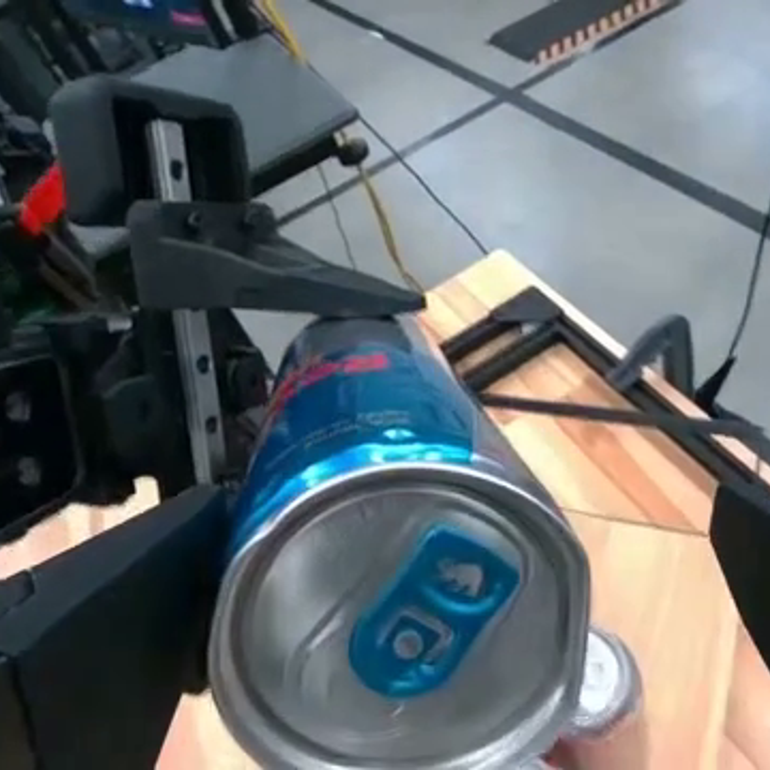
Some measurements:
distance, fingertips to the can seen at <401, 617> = 0.027m.
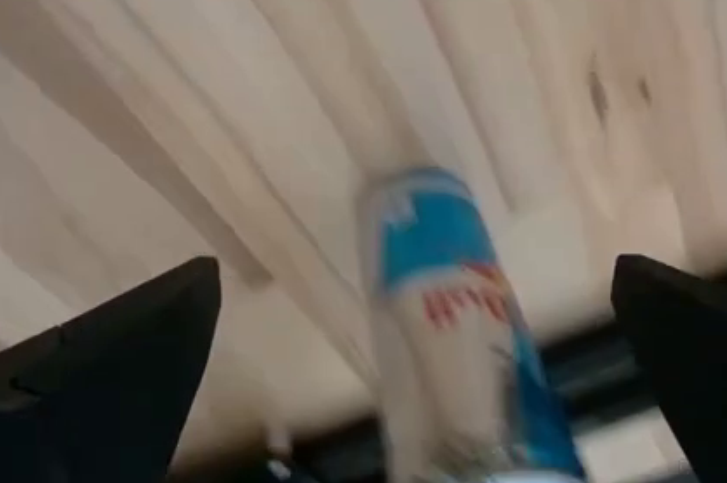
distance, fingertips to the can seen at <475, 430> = 0.062m.
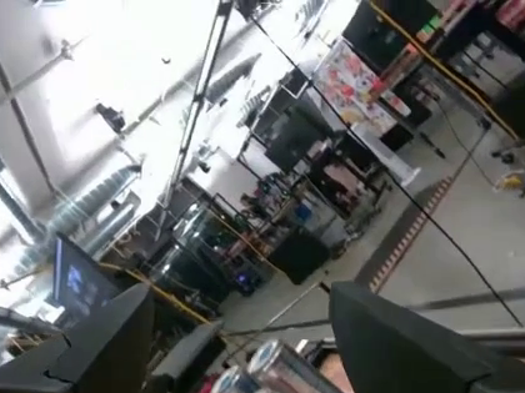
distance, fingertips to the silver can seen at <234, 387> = 0.411m.
